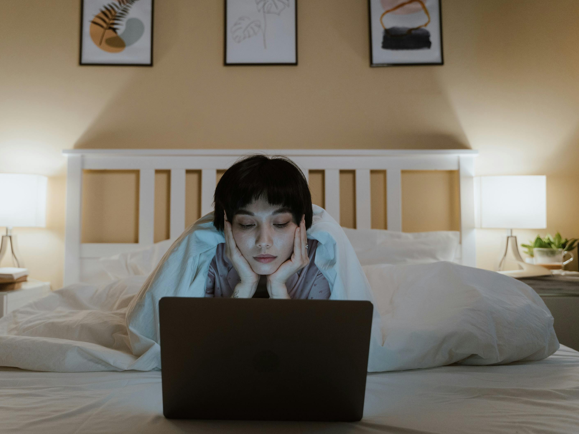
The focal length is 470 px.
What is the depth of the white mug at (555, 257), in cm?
187.1
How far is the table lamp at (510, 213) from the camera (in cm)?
193.0
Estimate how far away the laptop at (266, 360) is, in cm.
60.7
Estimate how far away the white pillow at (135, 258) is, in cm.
177.5
